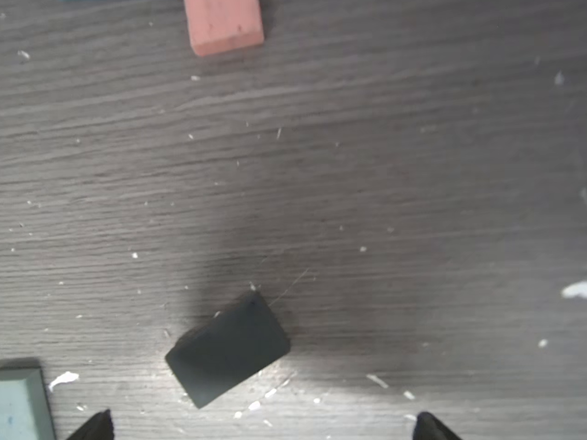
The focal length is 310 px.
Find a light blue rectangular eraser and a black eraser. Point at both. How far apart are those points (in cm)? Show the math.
Light blue rectangular eraser: at (18, 427), depth: about 13.2 cm
Black eraser: at (224, 350), depth: about 11.7 cm
Gap across the image: about 9.7 cm
Depth gap = 13.2 - 11.7 = 1.5 cm
Distance = sqrt(gap across the image^2 + depth gap^2) = sqrt(9.7^2 + 1.5^2) = 9.8 cm
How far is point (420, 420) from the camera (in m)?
0.087
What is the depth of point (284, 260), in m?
0.119
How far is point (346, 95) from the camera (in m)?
0.109
